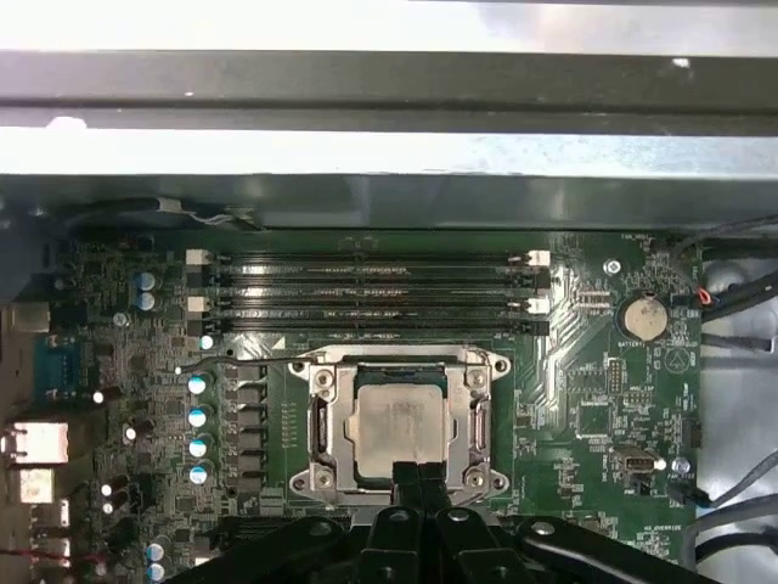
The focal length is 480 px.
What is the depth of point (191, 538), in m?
0.226
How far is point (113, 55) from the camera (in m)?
0.071
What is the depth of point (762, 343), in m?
0.240
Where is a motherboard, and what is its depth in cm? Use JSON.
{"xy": [252, 376], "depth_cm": 21.6}
